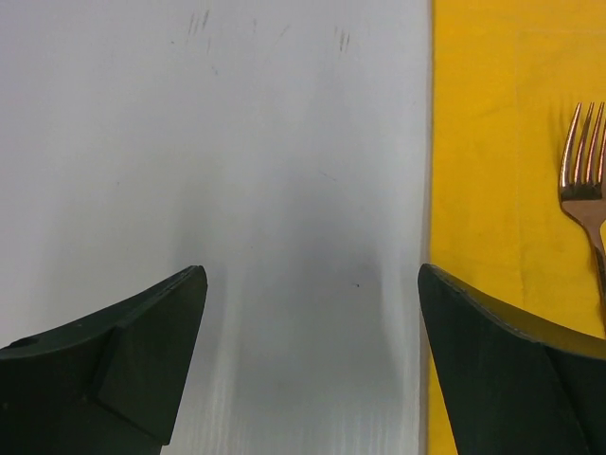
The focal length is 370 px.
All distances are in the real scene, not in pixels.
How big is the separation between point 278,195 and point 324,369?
0.090 metres

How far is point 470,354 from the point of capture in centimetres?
10.0

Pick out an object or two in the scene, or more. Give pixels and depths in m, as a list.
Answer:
- bare table (285, 142): 0.205 m
- fork (587, 181): 0.186 m

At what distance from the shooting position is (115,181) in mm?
206

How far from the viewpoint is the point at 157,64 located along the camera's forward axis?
0.225 meters

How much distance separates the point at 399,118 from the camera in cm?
20.5

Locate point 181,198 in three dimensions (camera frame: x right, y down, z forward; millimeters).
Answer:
(-69, -16, 200)

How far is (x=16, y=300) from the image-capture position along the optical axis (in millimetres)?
191

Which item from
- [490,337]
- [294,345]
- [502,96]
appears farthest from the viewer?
[502,96]

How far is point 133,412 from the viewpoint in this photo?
9.1 cm

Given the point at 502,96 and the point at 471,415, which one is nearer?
the point at 471,415

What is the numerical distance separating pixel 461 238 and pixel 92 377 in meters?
0.165

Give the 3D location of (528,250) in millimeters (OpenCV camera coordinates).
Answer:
(109, 11, 180)

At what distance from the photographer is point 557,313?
172mm

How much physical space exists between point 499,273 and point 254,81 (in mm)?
170

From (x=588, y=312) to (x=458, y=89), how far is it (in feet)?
0.427

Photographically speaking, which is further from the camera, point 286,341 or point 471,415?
point 286,341

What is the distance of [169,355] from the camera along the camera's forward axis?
0.114 m
